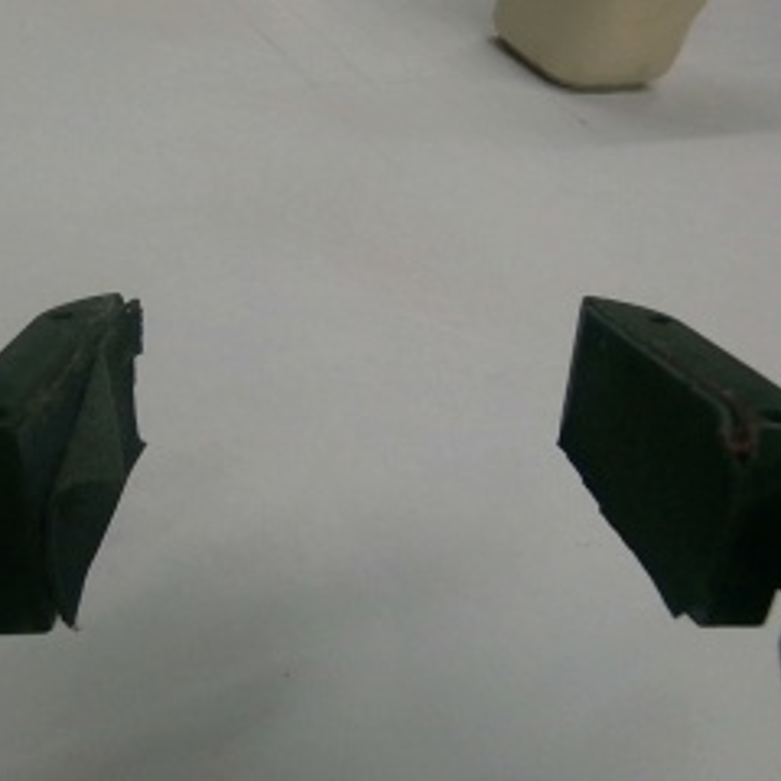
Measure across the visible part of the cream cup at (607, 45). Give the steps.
Physical size ~ 8.8 cm
Edge pixels: (502, 45), (681, 45)
Size in pixels = 681 - 502 = 179 px
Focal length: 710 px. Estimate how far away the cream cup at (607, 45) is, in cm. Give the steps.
Depth = focal length * physical size / size in pixels = 710 * 8.8 / 179 = 34.9 cm
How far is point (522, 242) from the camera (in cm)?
24.7
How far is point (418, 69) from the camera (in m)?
0.34
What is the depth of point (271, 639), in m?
0.13
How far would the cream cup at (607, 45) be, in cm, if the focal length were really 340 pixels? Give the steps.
Depth = focal length * physical size / size in pixels = 340 * 8.8 / 179 = 16.7 cm
